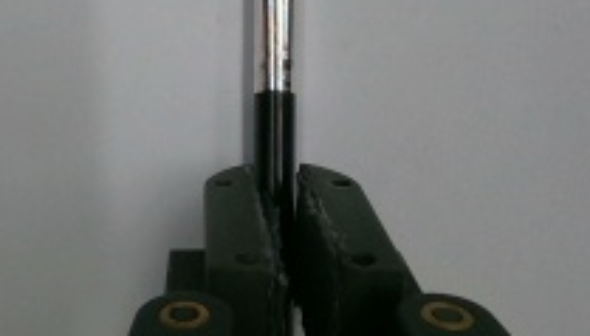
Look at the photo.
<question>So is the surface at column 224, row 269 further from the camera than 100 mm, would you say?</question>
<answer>No.</answer>
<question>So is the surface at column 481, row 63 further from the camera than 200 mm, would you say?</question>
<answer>No.</answer>
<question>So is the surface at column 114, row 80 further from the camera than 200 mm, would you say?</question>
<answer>No.</answer>
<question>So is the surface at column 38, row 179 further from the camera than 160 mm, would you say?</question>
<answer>No.</answer>
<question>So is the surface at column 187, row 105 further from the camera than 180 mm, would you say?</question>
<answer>No.</answer>
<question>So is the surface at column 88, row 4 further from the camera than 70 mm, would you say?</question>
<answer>Yes.</answer>
